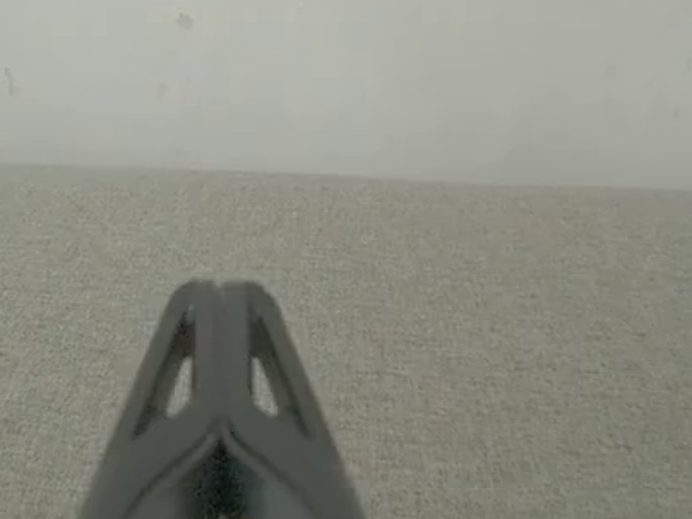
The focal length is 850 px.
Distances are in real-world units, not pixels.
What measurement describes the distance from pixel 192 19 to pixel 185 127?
0.083 meters

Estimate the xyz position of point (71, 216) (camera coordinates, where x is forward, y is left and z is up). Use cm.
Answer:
(39.4, 13.3, 2.0)

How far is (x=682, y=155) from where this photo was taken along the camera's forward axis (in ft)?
1.990

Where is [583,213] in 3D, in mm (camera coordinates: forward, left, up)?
(444, -117, 24)

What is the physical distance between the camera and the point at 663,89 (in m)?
0.577

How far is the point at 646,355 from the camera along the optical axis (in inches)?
13.71

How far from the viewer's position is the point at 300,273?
37.1cm

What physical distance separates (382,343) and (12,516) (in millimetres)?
149

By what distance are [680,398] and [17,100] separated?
1.527 ft

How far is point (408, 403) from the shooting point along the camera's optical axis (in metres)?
0.307

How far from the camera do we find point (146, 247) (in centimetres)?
37.8

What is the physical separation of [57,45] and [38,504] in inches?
15.25

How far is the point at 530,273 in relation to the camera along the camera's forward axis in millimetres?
390

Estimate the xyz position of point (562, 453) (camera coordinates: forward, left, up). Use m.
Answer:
(0.296, -0.070, -0.063)

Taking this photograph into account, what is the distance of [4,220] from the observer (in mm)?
386

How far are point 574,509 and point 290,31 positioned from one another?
367 mm

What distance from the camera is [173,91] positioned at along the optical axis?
0.576 meters

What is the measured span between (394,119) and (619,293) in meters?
0.247
